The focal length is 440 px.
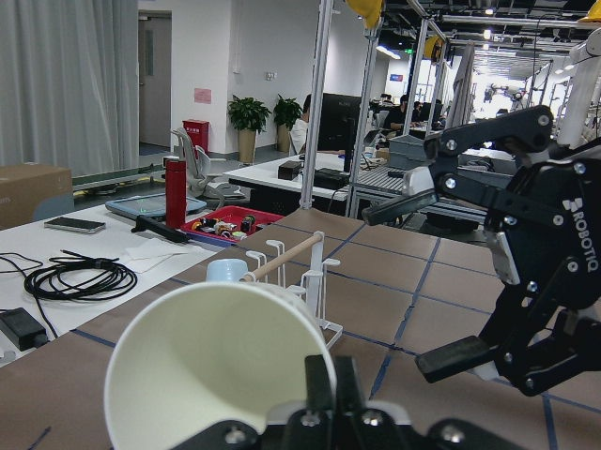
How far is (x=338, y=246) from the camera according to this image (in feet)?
3.95

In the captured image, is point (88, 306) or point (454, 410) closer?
point (454, 410)

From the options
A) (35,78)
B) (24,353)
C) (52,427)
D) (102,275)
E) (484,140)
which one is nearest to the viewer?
(484,140)

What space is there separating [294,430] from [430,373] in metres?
0.13

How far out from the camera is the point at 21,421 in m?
0.52

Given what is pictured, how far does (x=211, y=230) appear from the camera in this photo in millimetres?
1343

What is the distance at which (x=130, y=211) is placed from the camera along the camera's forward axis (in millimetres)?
1444

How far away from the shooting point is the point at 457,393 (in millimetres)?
655

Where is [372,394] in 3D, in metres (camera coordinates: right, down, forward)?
(0.101, 0.244, 0.635)

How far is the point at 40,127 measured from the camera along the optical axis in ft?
11.83

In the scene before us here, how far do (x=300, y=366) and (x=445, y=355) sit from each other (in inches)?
3.04

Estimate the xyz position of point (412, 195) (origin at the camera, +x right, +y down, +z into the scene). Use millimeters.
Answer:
(55, -16, 217)

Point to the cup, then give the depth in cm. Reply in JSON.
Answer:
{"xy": [217, 366], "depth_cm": 21.1}

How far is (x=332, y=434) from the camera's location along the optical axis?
0.393 ft

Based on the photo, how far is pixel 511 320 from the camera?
0.23 m

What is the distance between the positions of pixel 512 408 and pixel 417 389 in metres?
0.14

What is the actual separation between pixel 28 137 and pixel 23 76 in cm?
47.3

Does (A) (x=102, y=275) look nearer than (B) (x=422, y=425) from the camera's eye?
No
